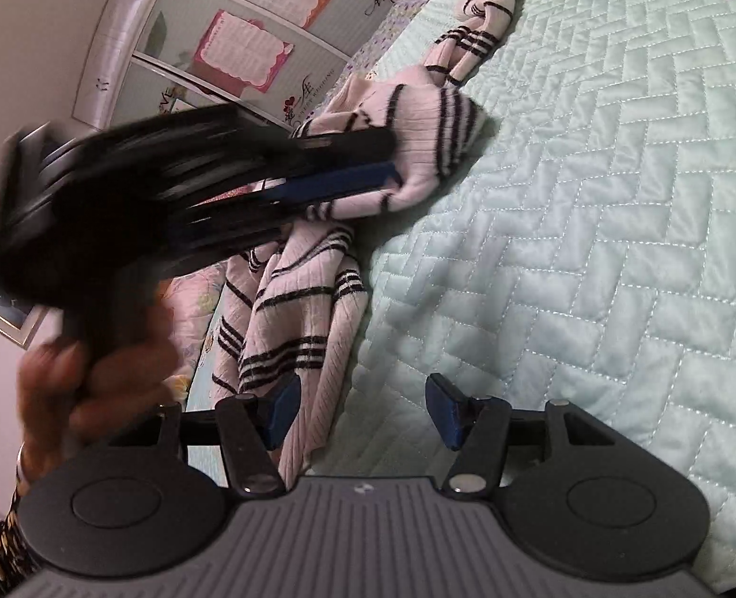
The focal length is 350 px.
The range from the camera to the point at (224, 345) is 0.342 meters.
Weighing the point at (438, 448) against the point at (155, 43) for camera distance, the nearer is the point at (438, 448).
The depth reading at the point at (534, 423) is 0.082 meters.
